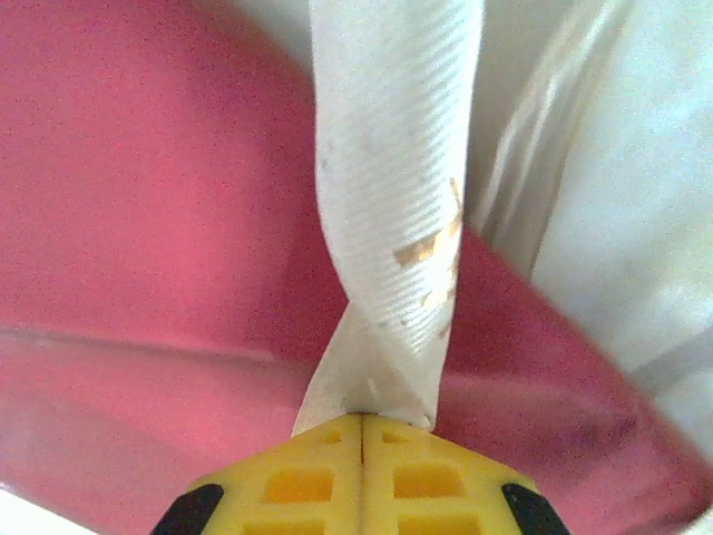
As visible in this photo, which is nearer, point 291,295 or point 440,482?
point 440,482

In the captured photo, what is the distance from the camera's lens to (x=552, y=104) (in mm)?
78

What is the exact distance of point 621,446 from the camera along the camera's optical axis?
0.360 ft

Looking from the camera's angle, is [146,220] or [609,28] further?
[146,220]

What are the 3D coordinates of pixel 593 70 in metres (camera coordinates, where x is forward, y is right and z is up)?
(0.073, 0.040, 0.034)

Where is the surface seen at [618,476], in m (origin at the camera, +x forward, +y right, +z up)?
(0.115, 0.069, -0.054)

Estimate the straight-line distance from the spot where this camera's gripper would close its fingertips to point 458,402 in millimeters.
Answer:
31

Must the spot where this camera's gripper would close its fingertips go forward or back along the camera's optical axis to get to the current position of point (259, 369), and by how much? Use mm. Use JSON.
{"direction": "forward", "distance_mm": 31}

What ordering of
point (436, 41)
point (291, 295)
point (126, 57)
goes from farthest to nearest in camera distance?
1. point (291, 295)
2. point (126, 57)
3. point (436, 41)

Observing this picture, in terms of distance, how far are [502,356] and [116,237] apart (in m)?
0.101

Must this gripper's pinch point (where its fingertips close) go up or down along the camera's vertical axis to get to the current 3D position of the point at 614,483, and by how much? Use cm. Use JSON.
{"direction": "down", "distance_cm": 2.1}

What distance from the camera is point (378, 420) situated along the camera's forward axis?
8.6 cm

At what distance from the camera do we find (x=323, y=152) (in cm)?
7.9

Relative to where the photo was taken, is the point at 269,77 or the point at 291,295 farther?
the point at 291,295

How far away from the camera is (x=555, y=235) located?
0.092m

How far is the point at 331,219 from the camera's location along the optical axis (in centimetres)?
8.3

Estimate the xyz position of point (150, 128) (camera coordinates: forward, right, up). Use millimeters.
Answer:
(96, -45, 32)

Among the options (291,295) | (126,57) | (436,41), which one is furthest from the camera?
(291,295)

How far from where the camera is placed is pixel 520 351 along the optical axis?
102 millimetres

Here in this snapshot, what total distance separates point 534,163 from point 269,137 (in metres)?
0.054

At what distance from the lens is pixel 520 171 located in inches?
3.40

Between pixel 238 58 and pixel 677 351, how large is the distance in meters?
0.115

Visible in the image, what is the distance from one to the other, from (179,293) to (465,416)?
0.268ft

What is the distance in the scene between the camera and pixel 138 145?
0.099 metres

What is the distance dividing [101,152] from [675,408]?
0.153m

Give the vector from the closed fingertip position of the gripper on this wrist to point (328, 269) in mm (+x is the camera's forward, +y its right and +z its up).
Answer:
(10, -7, 36)

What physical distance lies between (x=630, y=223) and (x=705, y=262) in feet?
0.056
